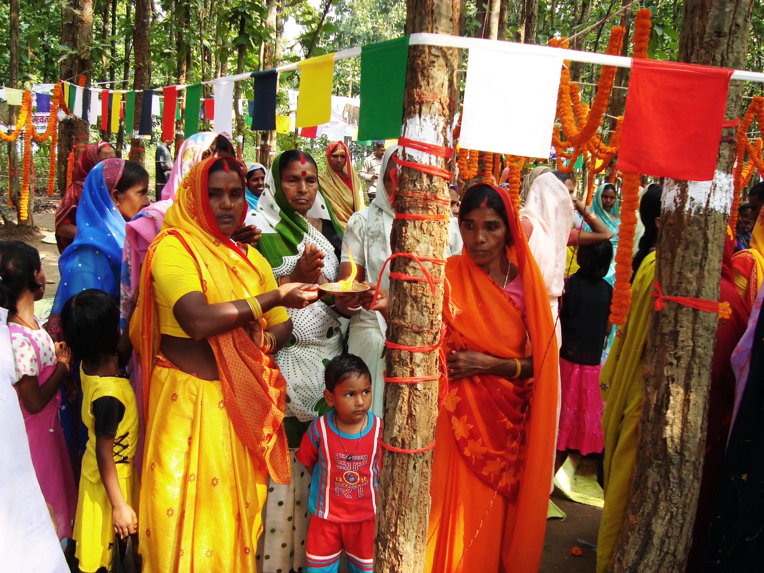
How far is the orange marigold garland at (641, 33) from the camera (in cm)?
252.7
